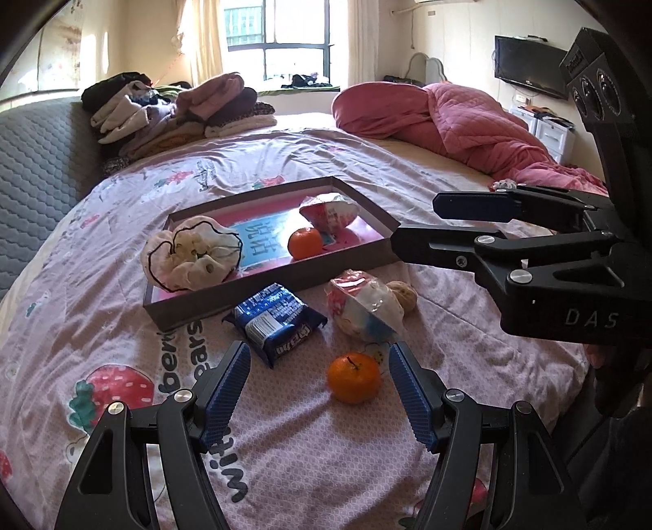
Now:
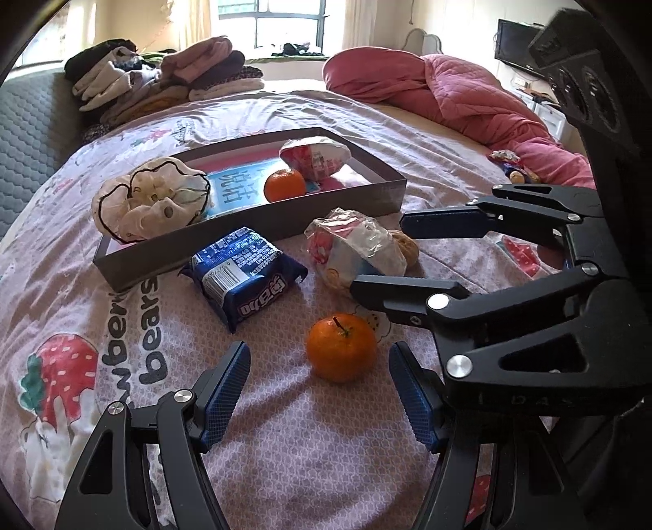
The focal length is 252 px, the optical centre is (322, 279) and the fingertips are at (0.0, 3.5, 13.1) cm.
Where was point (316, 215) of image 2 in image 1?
[332, 272]
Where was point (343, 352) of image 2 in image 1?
[354, 381]
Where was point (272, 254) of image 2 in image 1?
[299, 307]
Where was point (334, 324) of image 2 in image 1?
[347, 361]
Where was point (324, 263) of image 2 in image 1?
[339, 314]
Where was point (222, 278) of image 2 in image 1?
[261, 326]
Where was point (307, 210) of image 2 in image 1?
[324, 265]
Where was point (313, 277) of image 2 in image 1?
[331, 322]
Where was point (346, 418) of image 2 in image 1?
[357, 430]
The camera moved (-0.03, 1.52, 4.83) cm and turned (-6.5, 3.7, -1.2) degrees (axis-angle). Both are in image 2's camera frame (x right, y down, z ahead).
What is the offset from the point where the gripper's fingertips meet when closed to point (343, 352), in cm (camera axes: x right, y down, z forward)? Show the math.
Same point in image 1: (354, 381)
Lens distortion: small
With the camera's turn undone = (354, 381) rotated by (6.5, -3.7, 1.2) degrees = (335, 349)
Disparity in x = 335 - 343 = -8 px, too small to triangulate
Depth by eye: about 12.3 cm
Right of the camera = (x - centre x) * depth / focal length = (343 - 322) * 12.3 / 252 = 1.0 cm
Down from the camera = (y - centre y) * depth / focal length = (352 - 279) * 12.3 / 252 = 3.6 cm
Offset = (right, down, depth) - fingertips = (1.0, 3.6, 12.3) - (0.0, 3.5, 13.1) = (1.0, 0.1, -0.8) cm
Between the fingers? yes
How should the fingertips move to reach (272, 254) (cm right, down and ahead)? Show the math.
Same point in image 1: (299, 307)
Lens distortion: small
With the camera's turn undone = (299, 307) rotated by (6.5, -3.7, 1.2) degrees = (282, 278)
Disparity in y = 278 - 254 = 24 px
Pixels from centre = 278 - 279 = -1 px
Depth = (focal length * move down - pixels from centre * move ahead) / disparity = (252 * 1.52 - (-1) * 4.83) / 24 = (383.04 - (-4.83)) / 24 = 387.87 / 24 = 16.2 cm
Right of the camera = (x - centre x) * depth / focal length = (272 - 322) * 16.2 / 252 = -3.2 cm
Down from the camera = (y - centre y) * depth / focal length = (254 - 279) * 16.2 / 252 = -1.6 cm
Offset = (right, down, depth) - fingertips = (-3.2, -1.6, 16.2) - (0.0, 3.5, 13.1) = (-3.2, -5.1, 3.1) cm
Between the fingers? no
